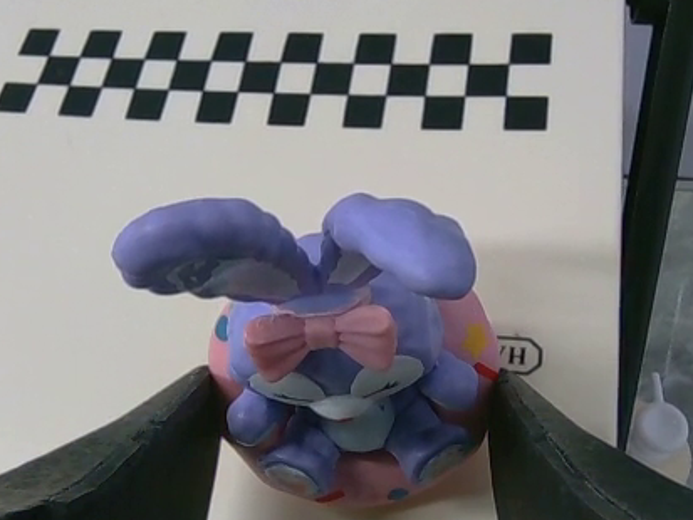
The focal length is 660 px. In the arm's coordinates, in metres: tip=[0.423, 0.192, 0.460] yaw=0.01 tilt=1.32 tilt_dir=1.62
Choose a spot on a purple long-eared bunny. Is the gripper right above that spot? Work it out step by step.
Purple long-eared bunny: pixel (339, 356)
Going straight down, the gripper lands at: (353, 385)
Gap right in the picture ≈ 0.005 m (measured parallel to the ground, though from here the point appears left of the landing spot)
Gap up in the picture ≈ -0.007 m (measured parallel to the ground, though from here the point appears above the landing spot)
Picture right, in the arm's axes = (cos(yaw), sin(yaw)) = (cos(0.01), sin(0.01)) = (1.000, 0.010)
Picture up, in the arm's axes = (-sin(yaw), cos(yaw)) = (-0.010, 1.000)
Move = gap right · picture right + gap up · picture up = 0.005 · (1.000, 0.010) + (-0.007) · (-0.010, 1.000) = (0.005, -0.007) m
Target = tip + move = (0.423, 0.192) + (0.005, -0.007) = (0.428, 0.185) m
Distance to move = √(0.005² + (-0.007)²) = 0.009 m
Lined up (within 0.02 m)? 0.009 < 0.02, so yes
